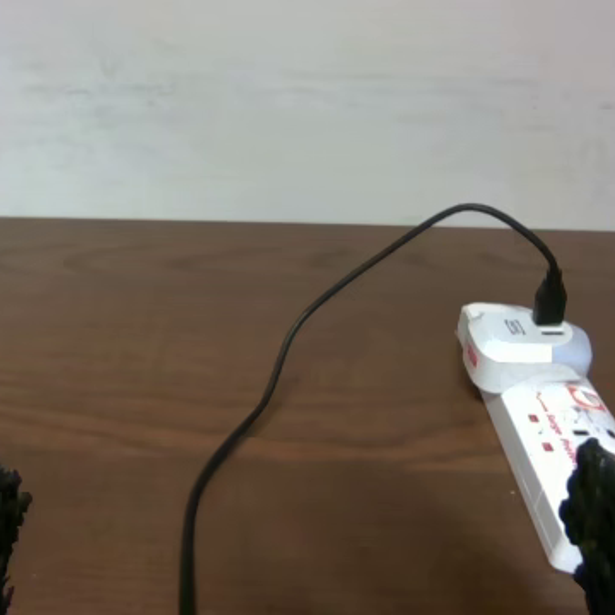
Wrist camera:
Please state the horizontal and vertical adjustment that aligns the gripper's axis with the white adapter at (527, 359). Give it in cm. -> 14.6 cm to the right, then 9.3 cm down.
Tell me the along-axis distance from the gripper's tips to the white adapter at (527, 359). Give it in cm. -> 21.2 cm.
